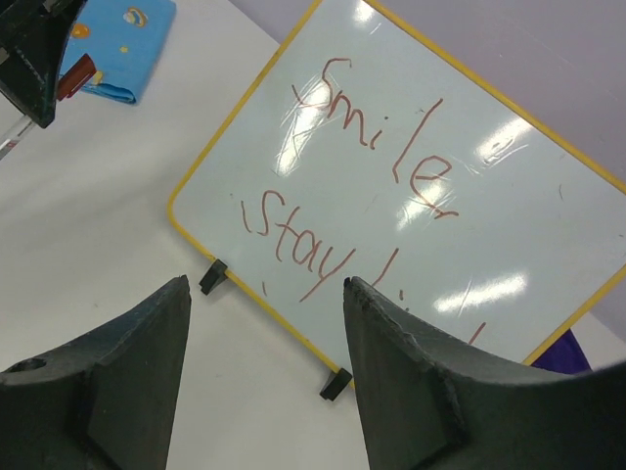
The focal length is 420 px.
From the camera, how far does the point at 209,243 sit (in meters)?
0.408

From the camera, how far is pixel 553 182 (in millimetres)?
366

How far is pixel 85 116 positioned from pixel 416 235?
15.82 inches

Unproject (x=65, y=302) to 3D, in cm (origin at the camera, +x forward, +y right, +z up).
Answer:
(34.9, -21.8, -5.9)

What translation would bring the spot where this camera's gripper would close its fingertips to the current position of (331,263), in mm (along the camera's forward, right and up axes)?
(245, 32, -9)

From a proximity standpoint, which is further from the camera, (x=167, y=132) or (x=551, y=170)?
(x=167, y=132)

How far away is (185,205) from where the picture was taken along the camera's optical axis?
409 mm

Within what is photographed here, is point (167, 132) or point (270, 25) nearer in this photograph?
point (167, 132)

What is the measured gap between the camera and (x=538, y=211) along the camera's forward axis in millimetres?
369

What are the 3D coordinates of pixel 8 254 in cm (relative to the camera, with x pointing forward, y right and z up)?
(35.1, -27.3, -1.7)

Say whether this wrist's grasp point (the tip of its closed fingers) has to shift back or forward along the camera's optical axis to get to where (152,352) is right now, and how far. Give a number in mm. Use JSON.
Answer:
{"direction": "back", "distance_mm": 51}

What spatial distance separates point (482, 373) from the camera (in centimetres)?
7.1

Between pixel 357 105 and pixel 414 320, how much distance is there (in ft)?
1.012

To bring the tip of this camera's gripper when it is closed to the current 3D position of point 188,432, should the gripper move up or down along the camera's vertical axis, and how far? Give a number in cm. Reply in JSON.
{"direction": "down", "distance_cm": 14.4}

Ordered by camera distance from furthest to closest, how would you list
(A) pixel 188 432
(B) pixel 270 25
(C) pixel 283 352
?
1. (B) pixel 270 25
2. (C) pixel 283 352
3. (A) pixel 188 432

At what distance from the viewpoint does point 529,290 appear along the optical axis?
0.374m

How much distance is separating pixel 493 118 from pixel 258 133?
0.203 metres

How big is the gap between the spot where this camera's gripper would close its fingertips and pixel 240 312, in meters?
0.285

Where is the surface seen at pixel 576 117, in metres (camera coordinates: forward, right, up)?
(0.606, 0.353, 0.158)

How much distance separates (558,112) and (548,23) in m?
0.115

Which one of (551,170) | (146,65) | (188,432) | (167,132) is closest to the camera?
(188,432)

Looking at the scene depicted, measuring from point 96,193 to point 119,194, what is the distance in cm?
2.4

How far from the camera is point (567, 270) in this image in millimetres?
369

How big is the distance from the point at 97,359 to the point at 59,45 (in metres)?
0.279

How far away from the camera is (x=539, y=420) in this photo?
0.048 metres

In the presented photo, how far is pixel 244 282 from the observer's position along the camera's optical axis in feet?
1.332

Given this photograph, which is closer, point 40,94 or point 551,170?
point 40,94
